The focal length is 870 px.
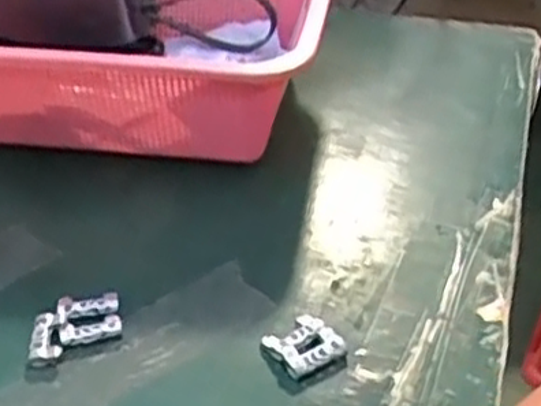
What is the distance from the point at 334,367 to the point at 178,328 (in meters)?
0.08

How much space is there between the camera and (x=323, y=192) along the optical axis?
0.53 m

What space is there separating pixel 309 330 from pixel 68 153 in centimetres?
21.5

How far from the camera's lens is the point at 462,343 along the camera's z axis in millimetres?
421

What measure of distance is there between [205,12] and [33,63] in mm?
214

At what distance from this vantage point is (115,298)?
16.95 inches

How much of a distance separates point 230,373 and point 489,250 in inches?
6.62

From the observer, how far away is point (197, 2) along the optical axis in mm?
672

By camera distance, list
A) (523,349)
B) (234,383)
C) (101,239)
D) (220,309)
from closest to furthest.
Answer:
(234,383)
(220,309)
(101,239)
(523,349)

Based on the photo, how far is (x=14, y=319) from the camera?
1.392 feet

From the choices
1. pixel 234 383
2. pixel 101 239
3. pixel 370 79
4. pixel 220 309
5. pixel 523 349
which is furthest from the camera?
pixel 523 349

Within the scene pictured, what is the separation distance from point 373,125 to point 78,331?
271 millimetres

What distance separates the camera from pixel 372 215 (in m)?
0.50

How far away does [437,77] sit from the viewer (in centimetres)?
66.3

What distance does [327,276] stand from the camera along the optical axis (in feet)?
1.51

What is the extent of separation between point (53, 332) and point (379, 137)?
270mm

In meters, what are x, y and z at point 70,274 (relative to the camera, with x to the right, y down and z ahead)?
(-0.105, 0.037, 0.452)

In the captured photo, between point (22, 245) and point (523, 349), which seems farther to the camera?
point (523, 349)

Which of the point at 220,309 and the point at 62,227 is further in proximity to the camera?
the point at 62,227

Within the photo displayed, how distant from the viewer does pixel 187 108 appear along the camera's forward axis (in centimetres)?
50.1

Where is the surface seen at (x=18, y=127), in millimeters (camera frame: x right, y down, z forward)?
(-155, -46, 533)

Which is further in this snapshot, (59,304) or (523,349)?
(523,349)

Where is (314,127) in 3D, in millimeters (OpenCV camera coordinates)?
(29, -49, 583)
